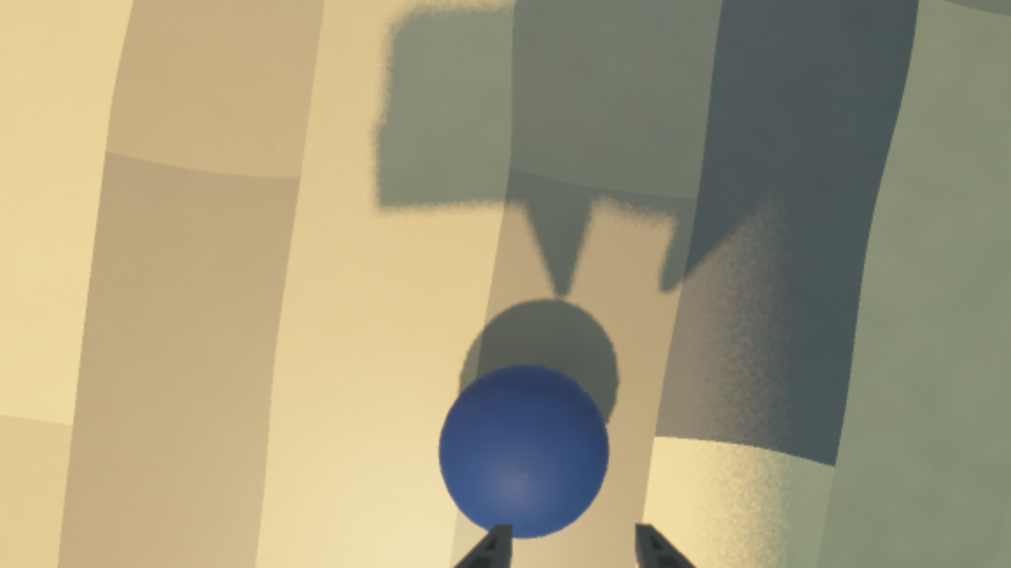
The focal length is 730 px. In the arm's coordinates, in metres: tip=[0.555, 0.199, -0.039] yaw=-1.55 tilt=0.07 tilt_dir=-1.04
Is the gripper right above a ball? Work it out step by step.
Ball: at (523, 450)
Spot straight below the gripper: (564, 477)
Error right in the picture: about -0.009 m
Error up in the picture: about 0.007 m
Picture right, in the arm's axes = (cos(yaw), sin(yaw)) = (cos(-1.55), sin(-1.55)) = (0.021, -1.000)
Picture up, in the arm's axes = (-sin(yaw), cos(yaw)) = (1.000, 0.021)
Move = error right * picture right + error up * picture up = -0.009 * (0.021, -1.000) + 0.007 * (1.000, 0.021) = (0.007, 0.009) m
Goal = tip + move = (0.555, 0.199) + (0.007, 0.009) = (0.562, 0.208) m
Distance to move = sqrt(0.007^2 + 0.009^2) = 0.011 m
Lined up (within 0.02 m)? 0.011 < 0.02, so yes
